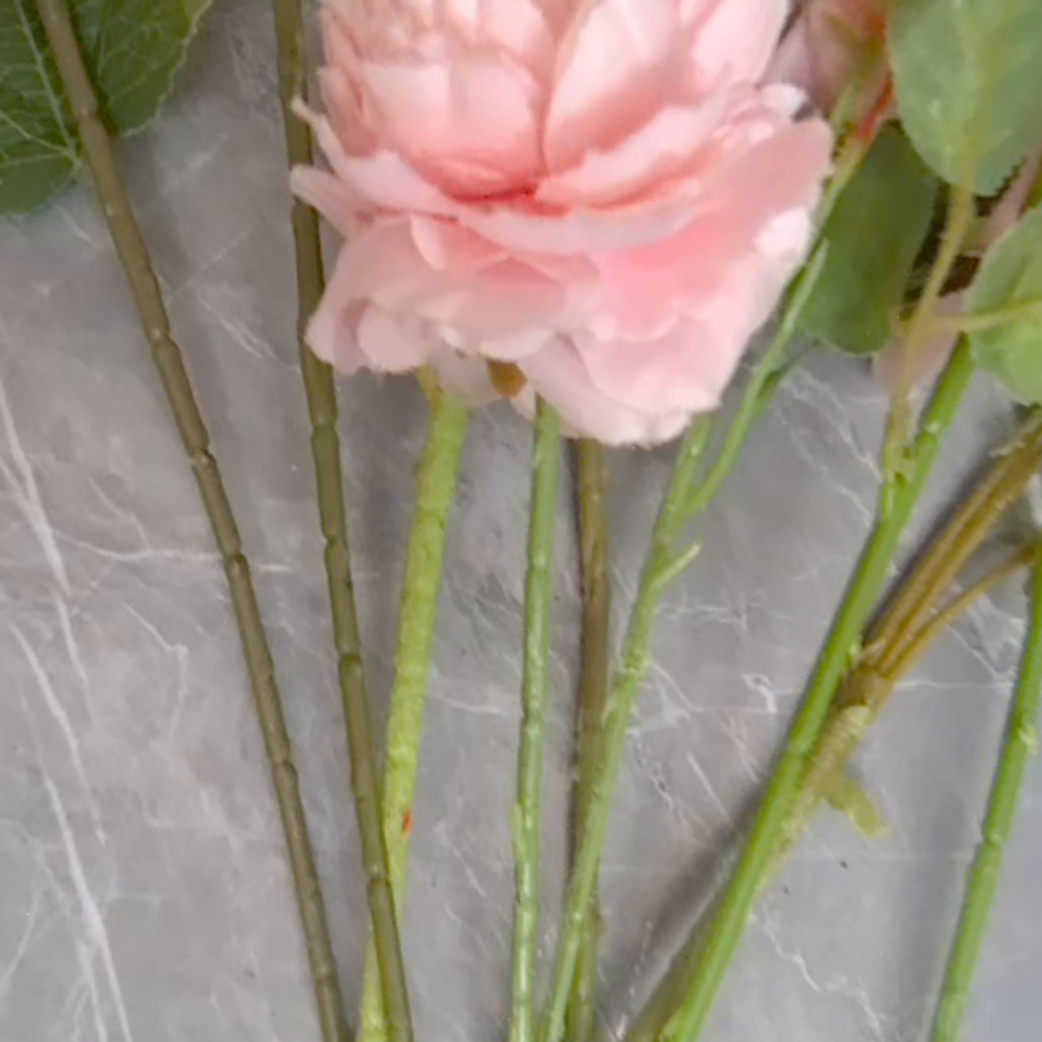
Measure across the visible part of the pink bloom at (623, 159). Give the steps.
Physical size: about 6.8 cm
Opposite edges: (320, 77), (810, 211)
Size in the image = sqrt((810 - 320)^2 + (211 - 77)^2) = 508 px
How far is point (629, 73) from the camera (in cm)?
12.9
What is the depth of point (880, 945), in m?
0.217
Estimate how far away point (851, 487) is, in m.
0.223
